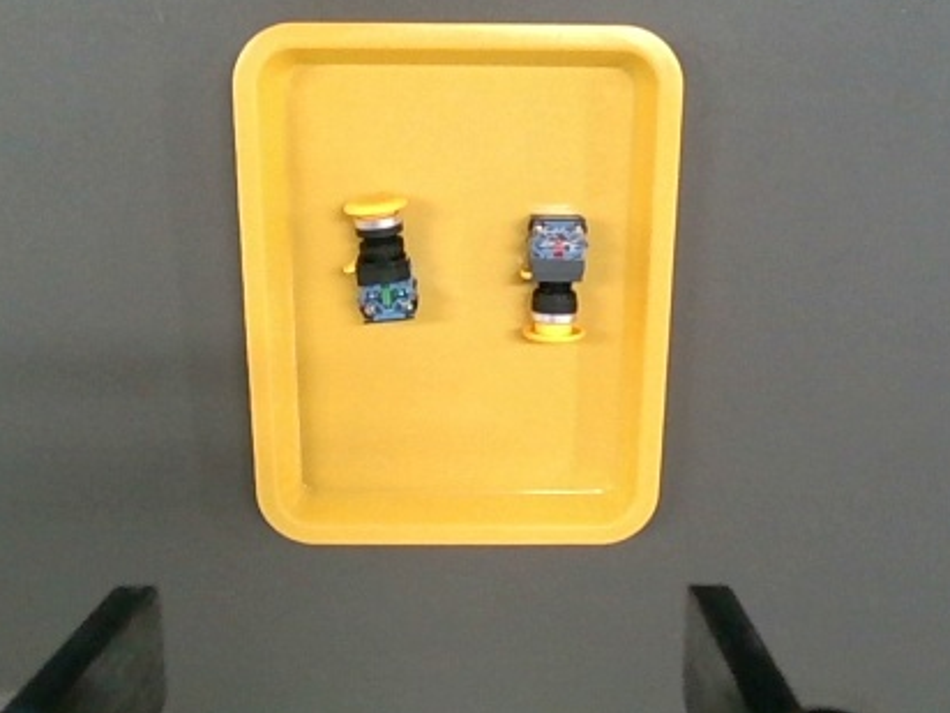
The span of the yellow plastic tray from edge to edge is 26.1cm.
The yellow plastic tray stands 3.1cm high.
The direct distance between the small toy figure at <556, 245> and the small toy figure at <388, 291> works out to 10.6cm.
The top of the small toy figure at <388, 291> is 3.7cm above the tabletop.
